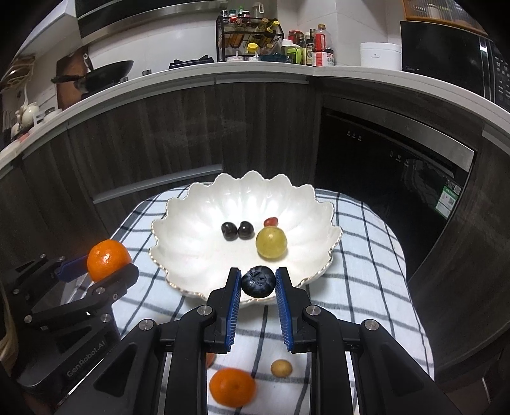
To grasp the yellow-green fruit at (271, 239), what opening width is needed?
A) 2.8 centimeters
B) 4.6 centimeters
B
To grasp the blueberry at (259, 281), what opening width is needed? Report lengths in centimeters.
2.1 centimeters
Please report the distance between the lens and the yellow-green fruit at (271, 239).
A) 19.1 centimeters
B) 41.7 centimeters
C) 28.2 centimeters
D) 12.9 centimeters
C
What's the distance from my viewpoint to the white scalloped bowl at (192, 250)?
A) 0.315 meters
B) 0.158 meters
A
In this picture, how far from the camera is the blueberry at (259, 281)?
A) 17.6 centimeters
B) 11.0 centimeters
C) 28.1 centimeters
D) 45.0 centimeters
B
